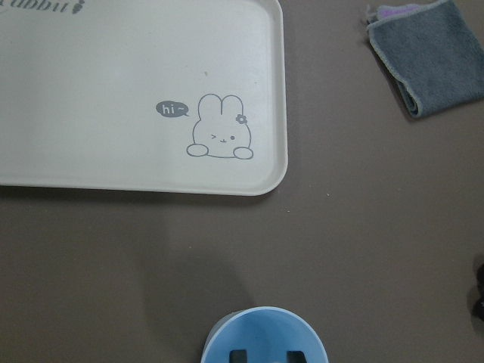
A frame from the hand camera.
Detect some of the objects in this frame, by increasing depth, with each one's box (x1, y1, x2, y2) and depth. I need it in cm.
1. white tray: [0, 0, 287, 195], 32.2 cm
2. gray cloth: [368, 0, 484, 117], 37.8 cm

